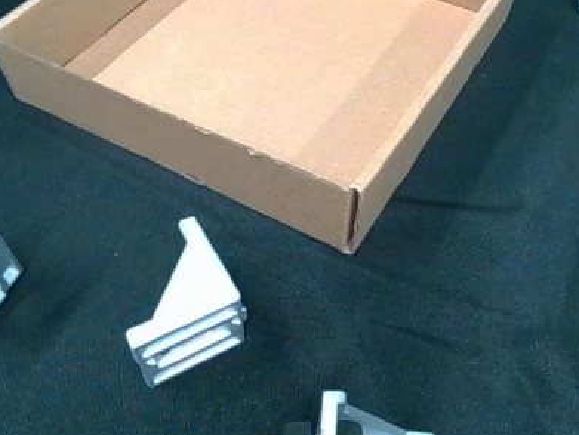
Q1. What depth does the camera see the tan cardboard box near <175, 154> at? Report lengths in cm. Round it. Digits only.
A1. 26

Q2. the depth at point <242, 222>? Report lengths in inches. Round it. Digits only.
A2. 10

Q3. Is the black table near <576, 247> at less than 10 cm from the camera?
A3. no

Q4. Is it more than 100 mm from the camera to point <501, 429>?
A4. yes

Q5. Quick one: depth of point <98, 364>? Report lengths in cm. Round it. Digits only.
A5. 22

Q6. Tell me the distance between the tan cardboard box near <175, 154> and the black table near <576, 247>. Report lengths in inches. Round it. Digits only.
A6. 7

